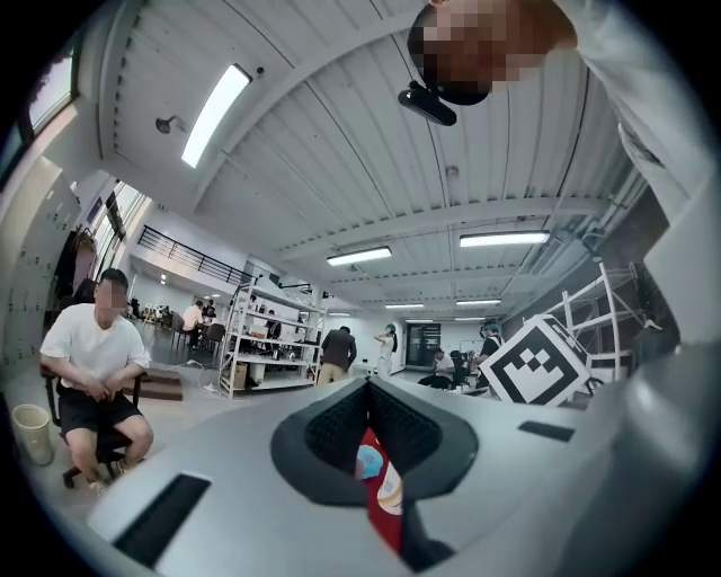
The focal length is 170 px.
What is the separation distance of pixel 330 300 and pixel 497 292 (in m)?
5.139

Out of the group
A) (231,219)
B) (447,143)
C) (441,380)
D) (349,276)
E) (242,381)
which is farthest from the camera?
(349,276)

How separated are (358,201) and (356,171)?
0.442 meters

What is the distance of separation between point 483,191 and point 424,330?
4609mm

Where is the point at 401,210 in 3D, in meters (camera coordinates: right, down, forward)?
(0.497, -1.092, 2.103)

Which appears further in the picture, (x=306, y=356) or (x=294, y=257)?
(x=306, y=356)

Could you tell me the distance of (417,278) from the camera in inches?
153.81

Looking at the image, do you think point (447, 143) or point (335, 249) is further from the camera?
point (335, 249)

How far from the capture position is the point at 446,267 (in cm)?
343.7

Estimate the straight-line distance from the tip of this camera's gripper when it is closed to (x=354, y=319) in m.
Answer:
5.385

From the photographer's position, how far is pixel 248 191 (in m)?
1.863

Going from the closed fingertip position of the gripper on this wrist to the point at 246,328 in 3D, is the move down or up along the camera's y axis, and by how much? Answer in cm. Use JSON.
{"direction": "down", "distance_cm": 62.4}

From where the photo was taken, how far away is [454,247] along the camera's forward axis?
8.950ft

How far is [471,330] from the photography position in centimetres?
481.7

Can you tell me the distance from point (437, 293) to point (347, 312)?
9.537 feet

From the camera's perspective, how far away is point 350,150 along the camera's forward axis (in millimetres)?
1374

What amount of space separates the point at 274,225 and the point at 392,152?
2233 millimetres

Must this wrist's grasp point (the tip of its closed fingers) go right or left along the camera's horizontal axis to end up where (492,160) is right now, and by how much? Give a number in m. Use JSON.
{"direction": "right", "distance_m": 1.269}

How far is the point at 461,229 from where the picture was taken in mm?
2279

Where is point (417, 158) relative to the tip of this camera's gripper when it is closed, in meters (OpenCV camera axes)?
(0.515, -1.375, 1.269)

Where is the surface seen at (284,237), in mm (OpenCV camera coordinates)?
(-1509, -1038, 2952)

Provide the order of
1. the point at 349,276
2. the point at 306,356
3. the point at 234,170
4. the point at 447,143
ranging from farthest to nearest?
the point at 349,276 → the point at 306,356 → the point at 234,170 → the point at 447,143

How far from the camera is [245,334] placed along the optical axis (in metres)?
2.519

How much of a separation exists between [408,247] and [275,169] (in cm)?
235.1

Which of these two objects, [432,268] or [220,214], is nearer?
[220,214]

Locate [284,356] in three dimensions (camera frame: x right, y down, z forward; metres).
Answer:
(-1.705, 1.385, 3.302)

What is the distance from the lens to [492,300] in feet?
12.540
